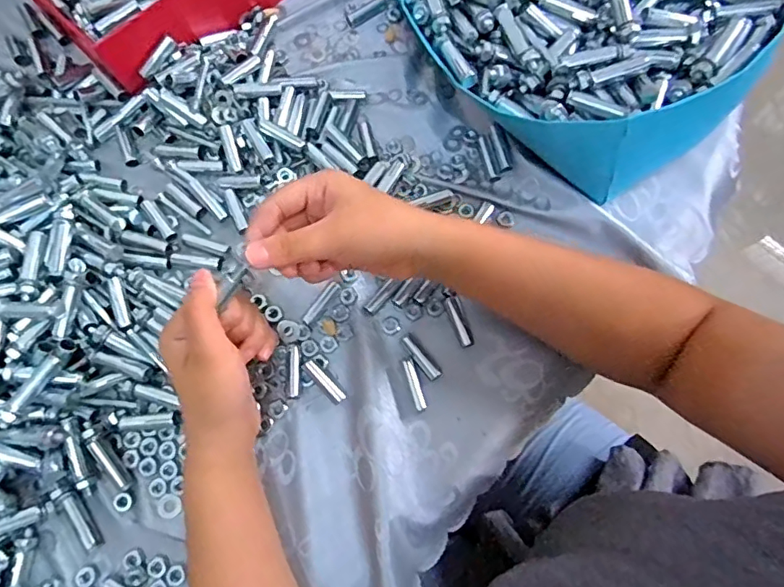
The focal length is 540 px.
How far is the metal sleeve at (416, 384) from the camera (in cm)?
39.9
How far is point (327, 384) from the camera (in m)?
0.392
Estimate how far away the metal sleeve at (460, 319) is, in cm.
41.2
